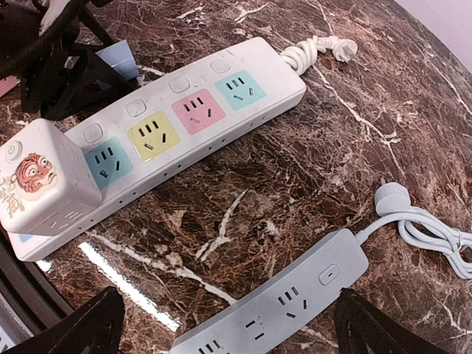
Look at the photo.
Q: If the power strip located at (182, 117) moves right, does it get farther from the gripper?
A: no
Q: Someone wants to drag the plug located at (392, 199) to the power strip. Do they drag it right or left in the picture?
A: left
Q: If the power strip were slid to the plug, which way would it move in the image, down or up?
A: down
